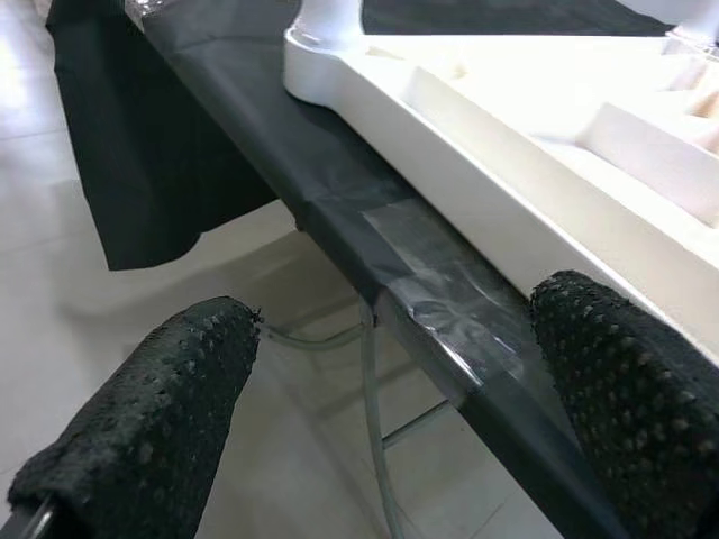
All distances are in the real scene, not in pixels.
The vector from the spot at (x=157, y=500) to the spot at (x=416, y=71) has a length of twenty-five centimetres.
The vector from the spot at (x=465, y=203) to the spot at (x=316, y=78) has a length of thirteen centimetres.
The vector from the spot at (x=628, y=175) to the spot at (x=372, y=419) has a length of fifty-two centimetres.
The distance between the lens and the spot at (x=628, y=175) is thirty centimetres.
